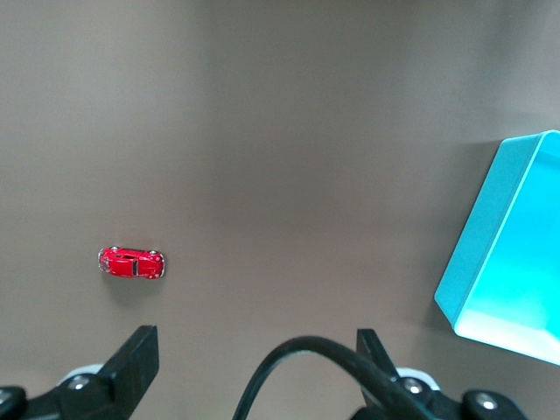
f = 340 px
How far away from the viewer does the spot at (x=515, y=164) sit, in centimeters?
Roughly 44.2 cm
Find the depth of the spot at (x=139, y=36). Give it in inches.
Roughly 19.3 in
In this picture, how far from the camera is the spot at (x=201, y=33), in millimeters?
Roughly 486 mm
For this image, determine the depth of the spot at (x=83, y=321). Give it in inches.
Roughly 23.1 in
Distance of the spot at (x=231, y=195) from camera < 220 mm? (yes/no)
No
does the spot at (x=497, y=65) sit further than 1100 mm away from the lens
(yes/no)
No
